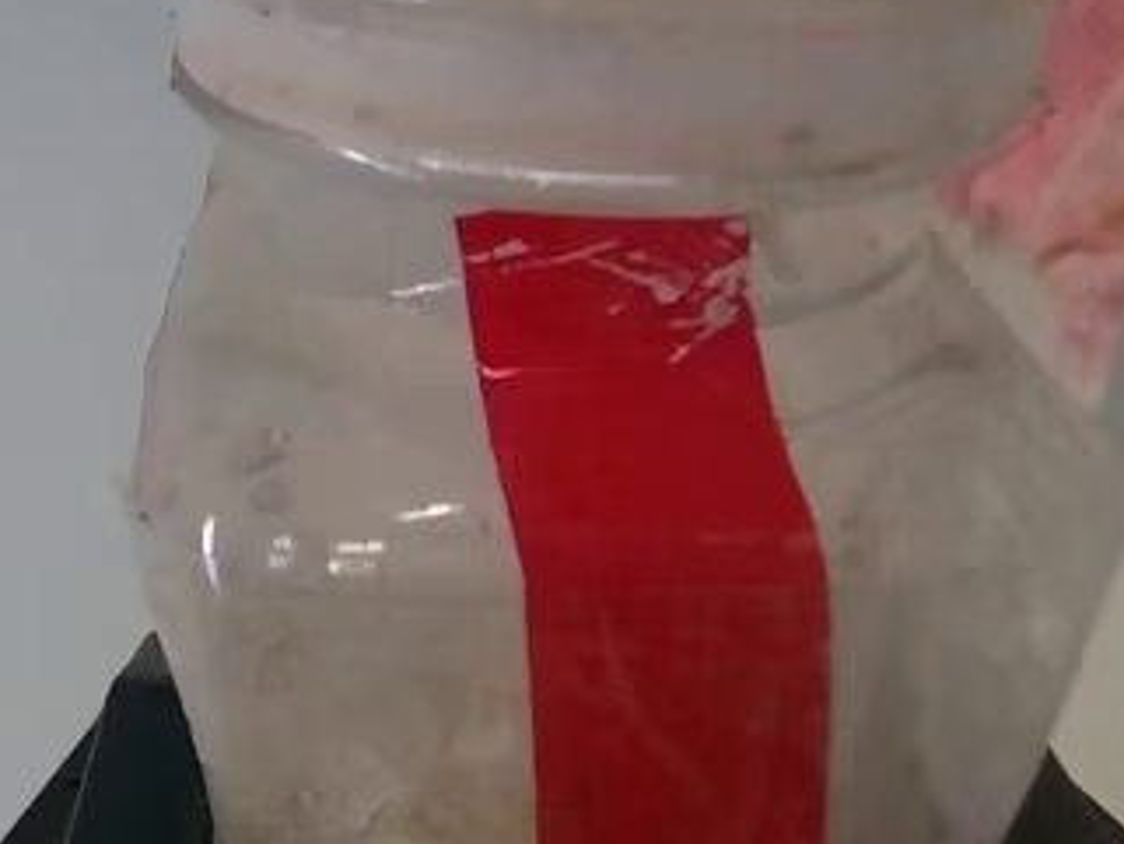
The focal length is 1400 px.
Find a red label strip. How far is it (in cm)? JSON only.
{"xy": [670, 548], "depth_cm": 5.5}
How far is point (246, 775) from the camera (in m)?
0.063
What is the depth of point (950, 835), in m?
0.062
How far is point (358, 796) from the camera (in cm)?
6.1
